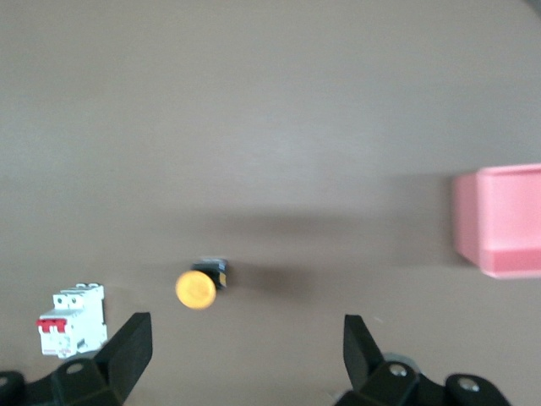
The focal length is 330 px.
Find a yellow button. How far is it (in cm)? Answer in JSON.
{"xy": [196, 288], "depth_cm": 33.2}
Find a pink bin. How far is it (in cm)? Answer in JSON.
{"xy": [496, 205], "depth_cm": 38.5}
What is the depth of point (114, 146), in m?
0.407
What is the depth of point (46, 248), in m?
0.422
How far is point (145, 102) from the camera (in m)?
0.401
